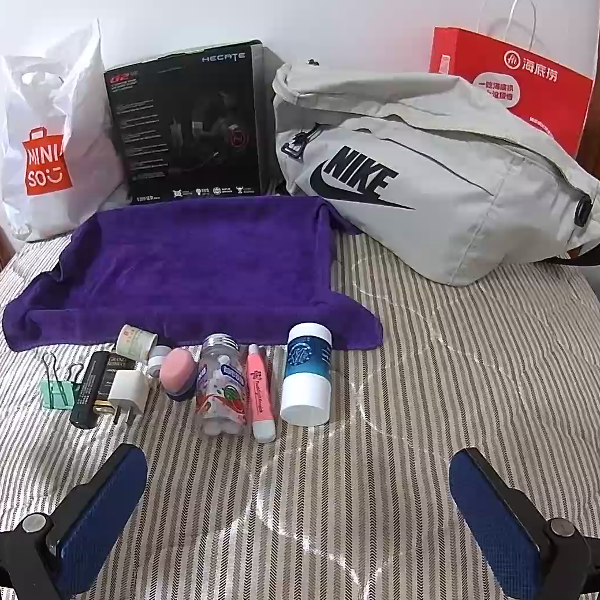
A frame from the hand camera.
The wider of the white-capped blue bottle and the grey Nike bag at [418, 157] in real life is the grey Nike bag.
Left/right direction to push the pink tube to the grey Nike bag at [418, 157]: right.
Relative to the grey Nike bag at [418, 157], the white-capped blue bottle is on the left in the image.
